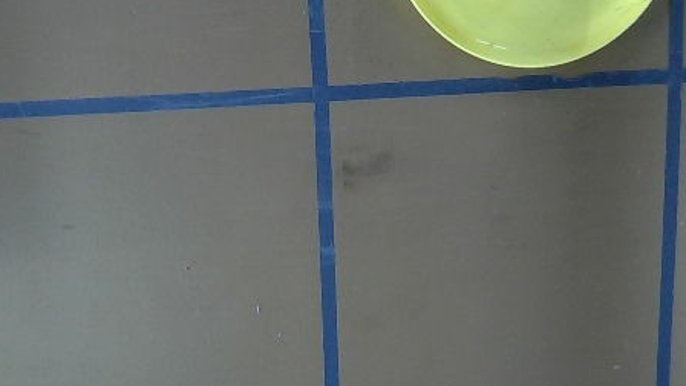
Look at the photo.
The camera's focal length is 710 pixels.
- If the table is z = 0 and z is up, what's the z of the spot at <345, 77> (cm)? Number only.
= 0.0
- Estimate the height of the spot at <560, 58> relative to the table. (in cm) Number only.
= 1.7
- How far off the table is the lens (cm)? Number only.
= 45.6
